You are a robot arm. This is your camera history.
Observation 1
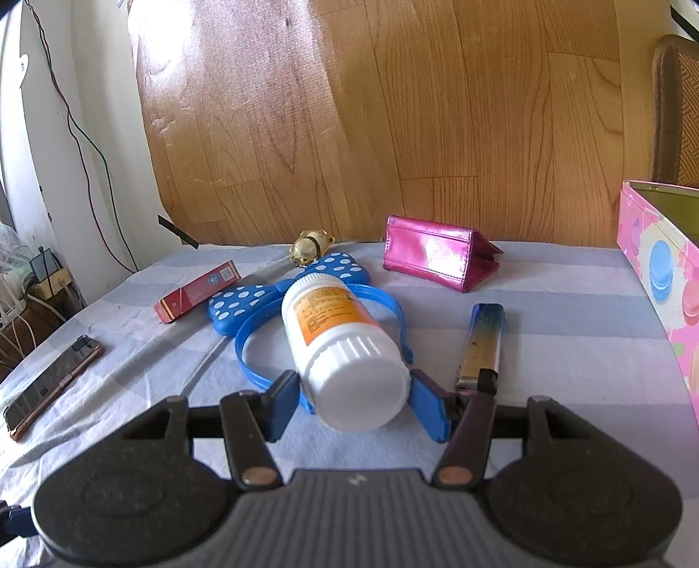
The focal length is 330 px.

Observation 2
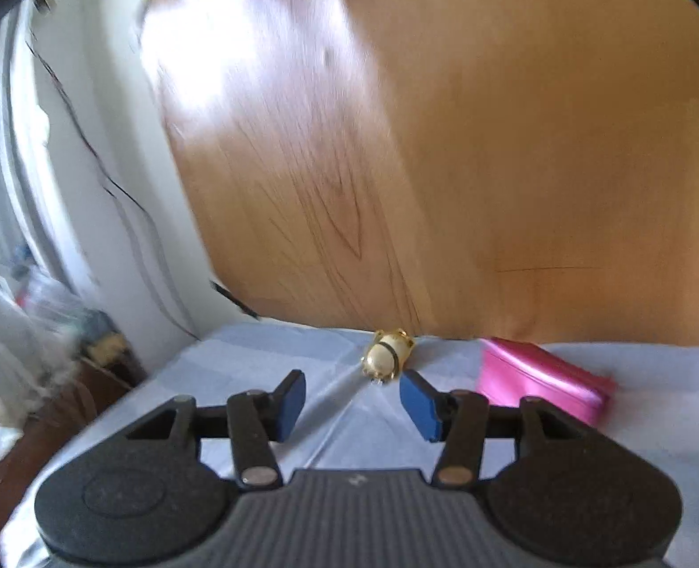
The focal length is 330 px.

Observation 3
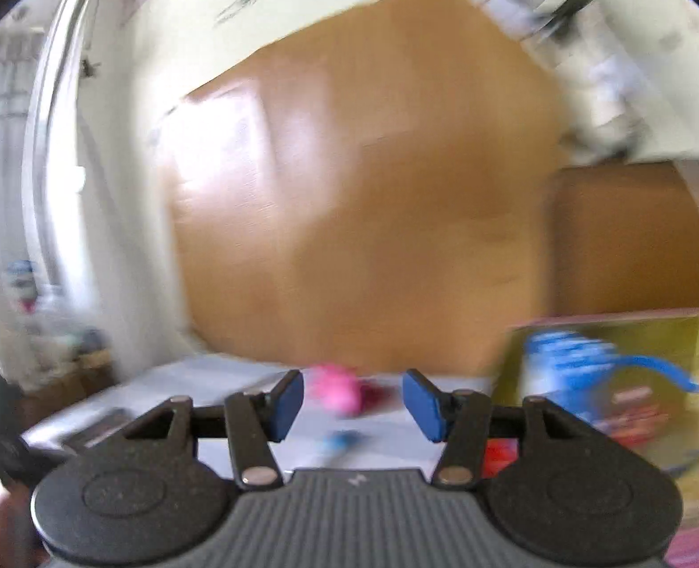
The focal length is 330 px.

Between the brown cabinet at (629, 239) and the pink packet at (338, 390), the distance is three hundred ninety-two millimetres.
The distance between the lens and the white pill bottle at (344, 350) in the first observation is one hundred twenty-three millimetres.
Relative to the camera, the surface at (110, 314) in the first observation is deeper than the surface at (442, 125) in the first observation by sixty-four millimetres.
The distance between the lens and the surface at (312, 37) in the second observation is two hundred seventeen millimetres.
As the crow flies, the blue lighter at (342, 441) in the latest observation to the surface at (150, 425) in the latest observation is two hundred sixty millimetres.
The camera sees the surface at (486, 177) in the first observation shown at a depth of three hundred twenty-one millimetres.
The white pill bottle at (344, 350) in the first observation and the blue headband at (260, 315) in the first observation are one hundred sixty-two millimetres apart.
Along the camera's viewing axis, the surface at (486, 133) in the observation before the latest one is one hundred ninety-eight millimetres out.
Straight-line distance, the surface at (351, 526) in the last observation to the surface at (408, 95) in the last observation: four hundred thirty-three millimetres.
